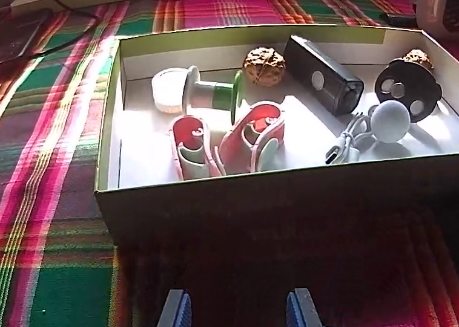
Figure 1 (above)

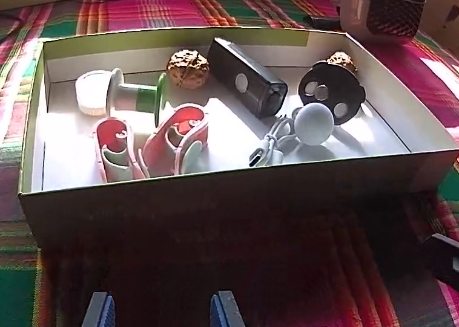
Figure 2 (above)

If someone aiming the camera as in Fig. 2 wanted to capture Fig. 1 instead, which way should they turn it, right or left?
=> left
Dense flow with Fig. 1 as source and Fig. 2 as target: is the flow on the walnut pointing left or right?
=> left
